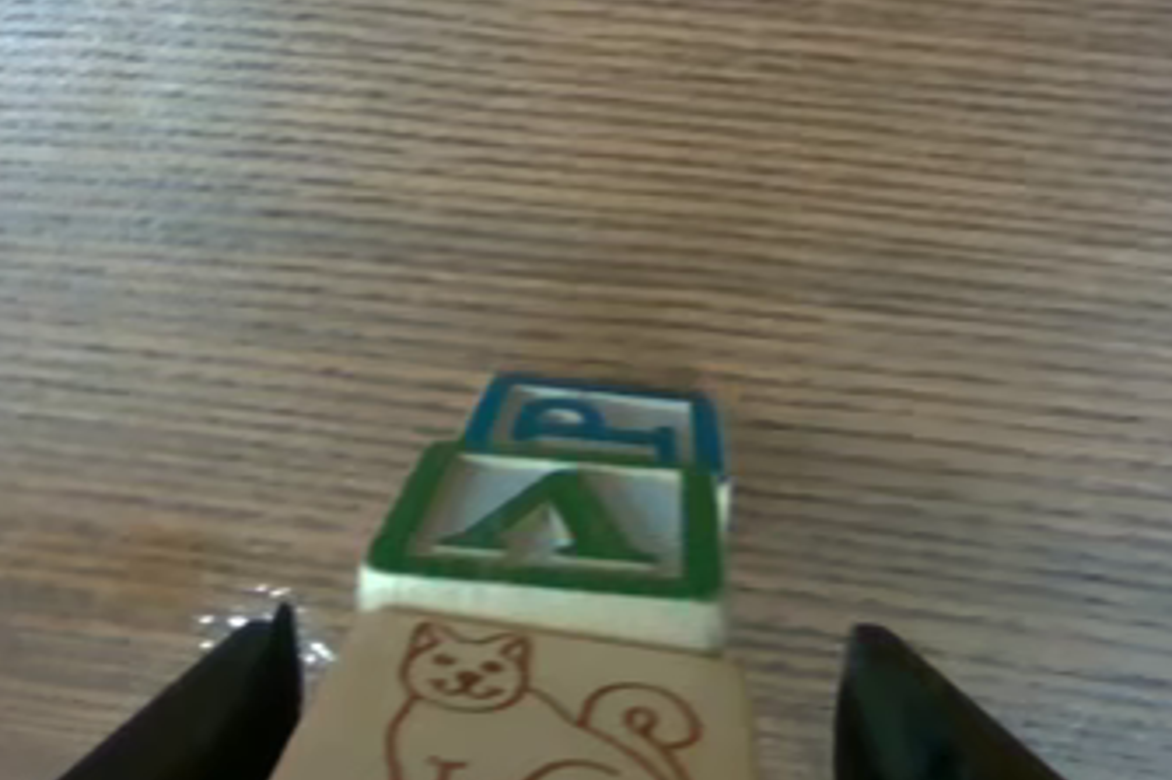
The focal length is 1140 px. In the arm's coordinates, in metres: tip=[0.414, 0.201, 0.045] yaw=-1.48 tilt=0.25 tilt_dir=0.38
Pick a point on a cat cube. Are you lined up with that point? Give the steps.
Cat cube: pixel (519, 757)
Going straight down, the gripper lands at: (563, 679)
Gap right in the image: about -0.002 m
Gap up in the image: about 0.005 m (measured in the arm's xy plane; from this camera angle, the point appears below the landing spot)
Image right, in the arm's axes = (cos(yaw), sin(yaw)) = (cos(-1.48), sin(-1.48)) = (0.091, -0.996)
Image up, in the arm's axes = (-sin(yaw), cos(yaw)) = (0.996, 0.091)
Move = gap right * image right + gap up * image up = -0.002 * (0.091, -0.996) + 0.005 * (0.996, 0.091) = (0.005, 0.002) m
Target = tip + move = (0.414, 0.201) + (0.005, 0.002) = (0.419, 0.203) m
Length of the move = sqrt(0.005^2 + 0.002^2) = 0.005 m
Lined up (within 0.02 m)? 0.005 < 0.02, so yes
